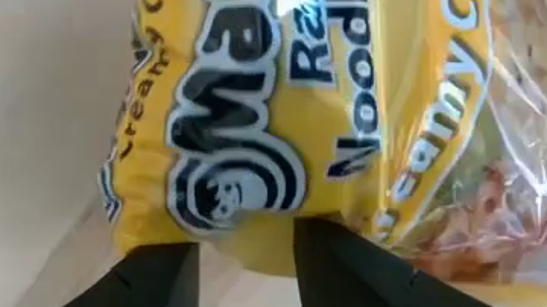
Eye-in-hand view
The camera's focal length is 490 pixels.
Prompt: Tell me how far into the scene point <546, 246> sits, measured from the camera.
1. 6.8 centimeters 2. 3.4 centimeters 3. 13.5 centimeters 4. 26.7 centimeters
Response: 3. 13.5 centimeters

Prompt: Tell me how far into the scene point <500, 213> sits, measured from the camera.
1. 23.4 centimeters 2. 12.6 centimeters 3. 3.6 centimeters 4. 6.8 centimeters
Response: 2. 12.6 centimeters

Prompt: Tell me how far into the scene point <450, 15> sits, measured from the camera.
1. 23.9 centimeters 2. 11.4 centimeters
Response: 2. 11.4 centimeters

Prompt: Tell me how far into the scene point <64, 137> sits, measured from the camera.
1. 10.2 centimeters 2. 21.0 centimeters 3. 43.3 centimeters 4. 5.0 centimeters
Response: 1. 10.2 centimeters

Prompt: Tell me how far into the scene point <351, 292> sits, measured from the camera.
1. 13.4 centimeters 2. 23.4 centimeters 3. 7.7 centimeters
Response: 3. 7.7 centimeters

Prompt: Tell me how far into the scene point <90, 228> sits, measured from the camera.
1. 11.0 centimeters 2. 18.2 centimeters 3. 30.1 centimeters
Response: 1. 11.0 centimeters

